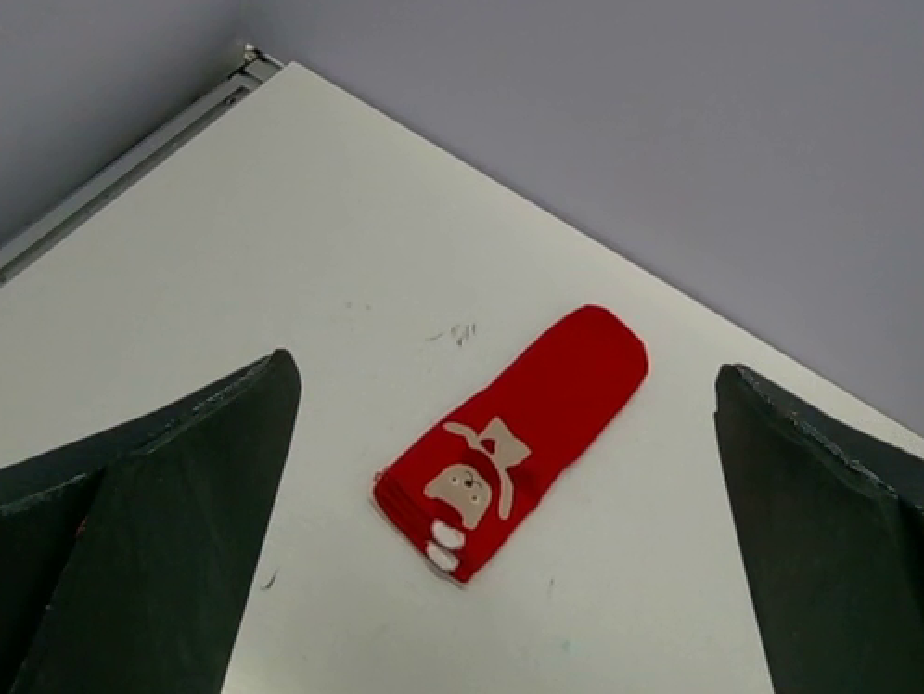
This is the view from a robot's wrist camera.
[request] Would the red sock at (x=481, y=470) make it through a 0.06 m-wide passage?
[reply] no
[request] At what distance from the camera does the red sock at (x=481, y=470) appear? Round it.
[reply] around 18 in
